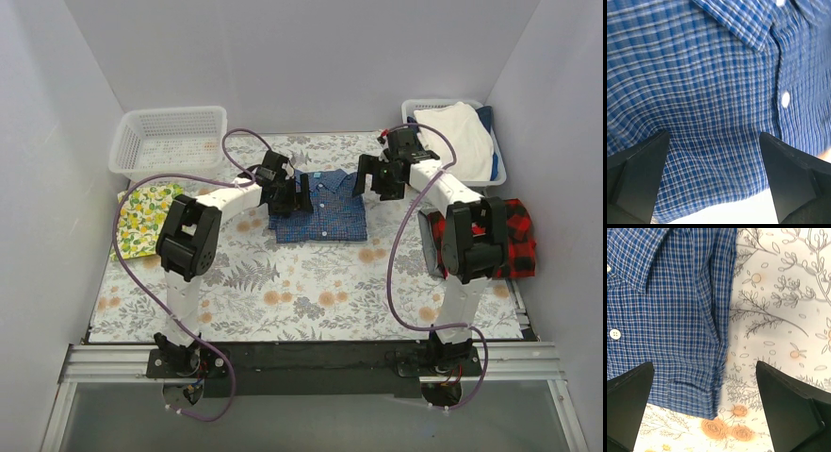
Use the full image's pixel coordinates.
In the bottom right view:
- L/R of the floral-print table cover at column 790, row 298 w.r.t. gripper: Right
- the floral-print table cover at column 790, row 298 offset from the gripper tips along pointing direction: 2.6 inches
